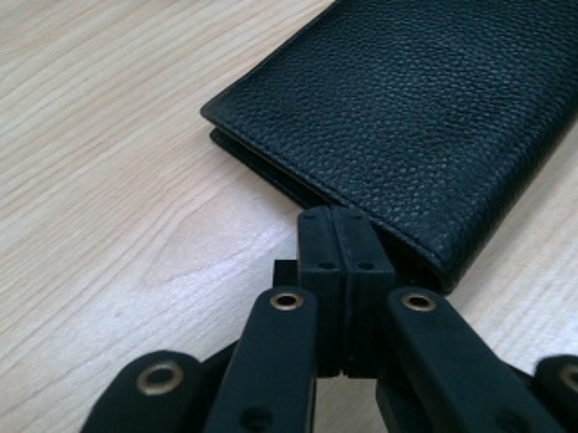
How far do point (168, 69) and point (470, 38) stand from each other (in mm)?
116

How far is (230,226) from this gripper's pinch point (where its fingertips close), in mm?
32

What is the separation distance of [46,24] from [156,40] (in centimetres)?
5.8

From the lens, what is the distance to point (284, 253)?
0.120m

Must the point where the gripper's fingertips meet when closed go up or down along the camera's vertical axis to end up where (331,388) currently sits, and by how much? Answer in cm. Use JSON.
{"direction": "down", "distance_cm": 3.7}

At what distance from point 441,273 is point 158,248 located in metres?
0.084

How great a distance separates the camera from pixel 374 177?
0.348 feet

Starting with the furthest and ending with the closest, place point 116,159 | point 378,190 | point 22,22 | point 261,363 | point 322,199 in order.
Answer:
point 22,22 > point 116,159 > point 322,199 > point 378,190 > point 261,363

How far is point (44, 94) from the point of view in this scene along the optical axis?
161mm

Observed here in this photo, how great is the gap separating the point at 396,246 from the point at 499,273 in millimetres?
42

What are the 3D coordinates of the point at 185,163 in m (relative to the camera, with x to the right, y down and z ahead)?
(-0.037, -0.019, 0.139)

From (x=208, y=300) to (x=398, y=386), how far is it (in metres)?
0.063

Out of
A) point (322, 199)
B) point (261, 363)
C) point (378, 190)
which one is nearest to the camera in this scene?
point (261, 363)

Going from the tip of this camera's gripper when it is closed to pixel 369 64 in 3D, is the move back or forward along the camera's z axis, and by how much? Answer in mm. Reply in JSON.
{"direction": "forward", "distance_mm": 21}

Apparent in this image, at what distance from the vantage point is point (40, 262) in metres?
0.125

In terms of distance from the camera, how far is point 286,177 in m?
0.127

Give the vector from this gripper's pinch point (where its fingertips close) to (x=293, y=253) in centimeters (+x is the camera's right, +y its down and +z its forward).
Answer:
(-0.9, 0.4, 0.6)

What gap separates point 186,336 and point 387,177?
0.233ft

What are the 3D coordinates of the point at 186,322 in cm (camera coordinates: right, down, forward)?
(-2.9, 3.0, 11.2)

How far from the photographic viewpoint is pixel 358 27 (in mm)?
144

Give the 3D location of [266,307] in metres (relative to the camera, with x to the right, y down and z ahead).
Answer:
(-0.004, 0.016, 0.068)

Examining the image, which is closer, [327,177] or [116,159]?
[327,177]

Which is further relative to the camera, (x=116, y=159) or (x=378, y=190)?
(x=116, y=159)

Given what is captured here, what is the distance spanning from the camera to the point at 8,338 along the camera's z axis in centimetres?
11.4

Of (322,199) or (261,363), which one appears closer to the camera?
(261,363)

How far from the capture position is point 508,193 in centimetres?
10.8

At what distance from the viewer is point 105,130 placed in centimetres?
14.9
